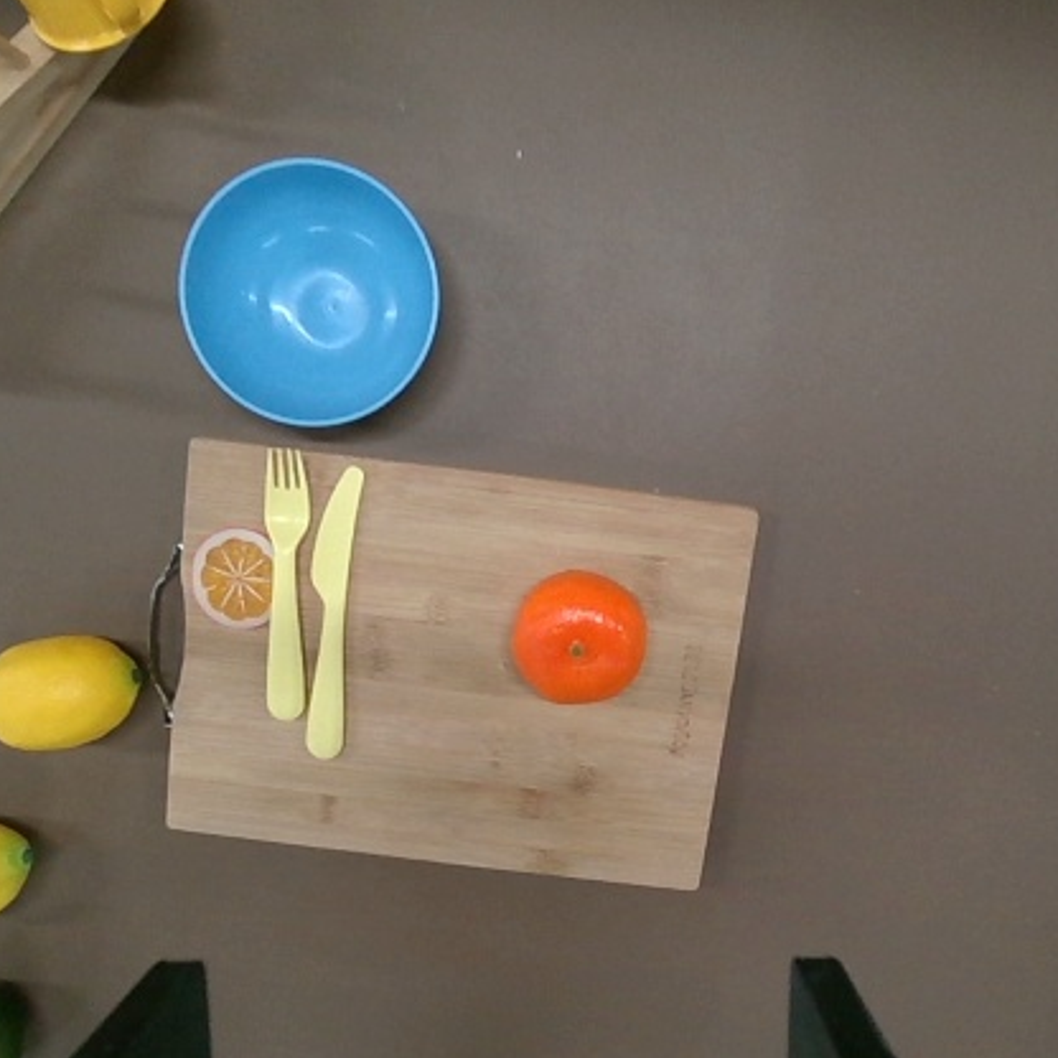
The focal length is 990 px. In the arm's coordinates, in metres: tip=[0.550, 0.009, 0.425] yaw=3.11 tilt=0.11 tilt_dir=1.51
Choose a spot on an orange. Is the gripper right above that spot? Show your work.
Orange: pixel (583, 626)
Spot straight below the gripper: (548, 576)
Gap right in the picture ~ 0.019 m
Gap up in the picture ~ -0.021 m
Picture right, in the arm's axes = (cos(yaw), sin(yaw)) = (cos(3.11), sin(3.11)) = (-1.000, 0.032)
Picture up, in the arm's axes = (-sin(yaw), cos(yaw)) = (-0.032, -1.000)
Move = gap right * picture right + gap up * picture up = 0.019 * (-1.000, 0.032) + (-0.021) * (-0.032, -1.000) = (-0.018, 0.022) m
Target = tip + move = (0.550, 0.009) + (-0.018, 0.022) = (0.532, 0.031) m
Distance to move = sqrt((-0.018)**2 + 0.022**2) = 0.028 m
Lined up (within 0.02 m)? 0.028 >= 0.02, so no
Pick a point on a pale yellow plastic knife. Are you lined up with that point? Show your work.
Pale yellow plastic knife: pixel (334, 545)
Spot straight below the gripper: (548, 576)
Gap right in the picture ~ -0.124 m
Gap up in the picture ~ 0.017 m
Picture right, in the arm's axes = (cos(yaw), sin(yaw)) = (cos(3.11), sin(3.11)) = (-1.000, 0.032)
Picture up, in the arm's axes = (-sin(yaw), cos(yaw)) = (-0.032, -1.000)
Move = gap right * picture right + gap up * picture up = -0.124 * (-1.000, 0.032) + 0.017 * (-0.032, -1.000) = (0.123, -0.021) m
Target = tip + move = (0.550, 0.009) + (0.123, -0.021) = (0.673, -0.012) m
Distance to move = sqrt(0.123**2 + (-0.021)**2) = 0.125 m
Lined up (within 0.02 m)? 0.125 >= 0.02, so no
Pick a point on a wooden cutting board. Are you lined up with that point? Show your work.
Wooden cutting board: pixel (469, 771)
Spot straight below the gripper: (548, 576)
Gap right in the picture ~ -0.051 m
Gap up in the picture ~ -0.122 m
Picture right, in the arm's axes = (cos(yaw), sin(yaw)) = (cos(3.11), sin(3.11)) = (-1.000, 0.032)
Picture up, in the arm's axes = (-sin(yaw), cos(yaw)) = (-0.032, -1.000)
Move = gap right * picture right + gap up * picture up = -0.051 * (-1.000, 0.032) + (-0.122) * (-0.032, -1.000) = (0.055, 0.120) m
Target = tip + move = (0.550, 0.009) + (0.055, 0.120) = (0.605, 0.129) m
Distance to move = sqrt(0.055**2 + 0.120**2) = 0.132 m
Lined up (within 0.02 m)? 0.132 >= 0.02, so no
